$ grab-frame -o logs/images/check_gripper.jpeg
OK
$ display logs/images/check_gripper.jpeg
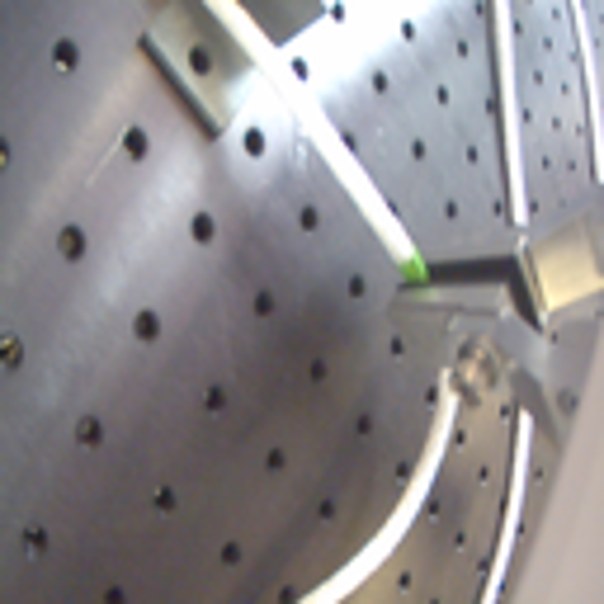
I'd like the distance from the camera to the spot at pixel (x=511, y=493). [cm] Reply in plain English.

I'd estimate 22.3 cm.

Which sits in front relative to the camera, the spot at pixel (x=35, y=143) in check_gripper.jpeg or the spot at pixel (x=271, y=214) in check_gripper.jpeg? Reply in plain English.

The spot at pixel (x=35, y=143) in check_gripper.jpeg, it seems.

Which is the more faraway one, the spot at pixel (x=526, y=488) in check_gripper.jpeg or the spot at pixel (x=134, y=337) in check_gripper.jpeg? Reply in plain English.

Farther: the spot at pixel (x=526, y=488) in check_gripper.jpeg

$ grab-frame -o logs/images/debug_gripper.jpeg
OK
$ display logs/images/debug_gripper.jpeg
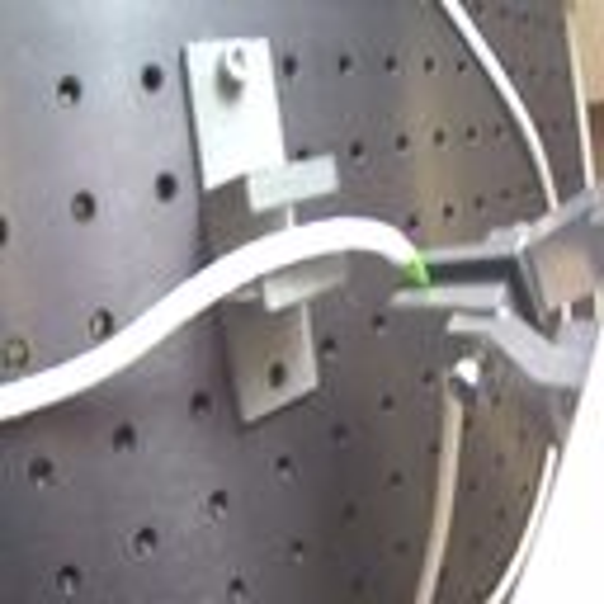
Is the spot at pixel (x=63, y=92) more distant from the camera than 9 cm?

Yep.

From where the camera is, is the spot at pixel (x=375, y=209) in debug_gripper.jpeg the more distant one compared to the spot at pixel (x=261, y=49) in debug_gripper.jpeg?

Yep.

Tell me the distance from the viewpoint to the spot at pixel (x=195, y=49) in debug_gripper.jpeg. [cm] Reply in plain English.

I'd estimate 13.7 cm.

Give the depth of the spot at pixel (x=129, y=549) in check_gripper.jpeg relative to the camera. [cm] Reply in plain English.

The spot at pixel (x=129, y=549) in check_gripper.jpeg sits about 11.9 cm away.

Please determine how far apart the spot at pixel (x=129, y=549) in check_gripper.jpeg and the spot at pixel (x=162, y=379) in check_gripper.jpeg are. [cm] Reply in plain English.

approx 3.6 cm

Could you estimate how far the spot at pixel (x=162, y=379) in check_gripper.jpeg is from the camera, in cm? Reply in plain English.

About 12.4 cm from the camera.

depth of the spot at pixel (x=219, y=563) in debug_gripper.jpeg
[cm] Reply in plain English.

Close to 14.9 cm.

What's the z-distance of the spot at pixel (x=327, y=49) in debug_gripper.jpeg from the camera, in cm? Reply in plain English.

Approximately 17.0 cm.

